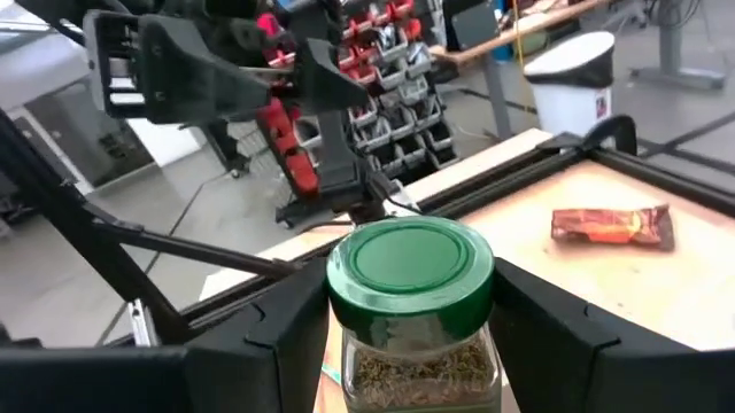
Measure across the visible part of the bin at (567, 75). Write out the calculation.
Real span ≈ 41.7 cm
Edges: (527, 81), (611, 83)
Span in the image = sqrt((611 - 527)^2 + (83 - 81)^2) = 84 px
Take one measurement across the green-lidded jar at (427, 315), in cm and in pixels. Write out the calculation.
Real span ≈ 3.5 cm
Edges: (340, 321), (488, 312)
Span in the image = sqrt((488 - 340)^2 + (321 - 312)^2) = 148 px
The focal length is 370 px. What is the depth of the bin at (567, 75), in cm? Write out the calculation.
Distance from the camera = focal length * real span / span in the image = 370 * 41.7 / 84 = 183.7 cm
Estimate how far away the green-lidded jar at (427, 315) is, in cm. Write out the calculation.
Distance from the camera = focal length * real span / span in the image = 370 * 3.5 / 148 = 8.8 cm
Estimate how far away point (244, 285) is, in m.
0.64
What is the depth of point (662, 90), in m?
2.48
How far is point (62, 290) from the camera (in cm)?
330.0
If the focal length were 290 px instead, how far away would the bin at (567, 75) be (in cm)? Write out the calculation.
Distance from the camera = focal length * real span / span in the image = 290 * 41.7 / 84 = 144.0 cm
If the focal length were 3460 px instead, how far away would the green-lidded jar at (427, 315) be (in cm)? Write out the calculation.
Distance from the camera = focal length * real span / span in the image = 3460 * 3.5 / 148 = 81.8 cm
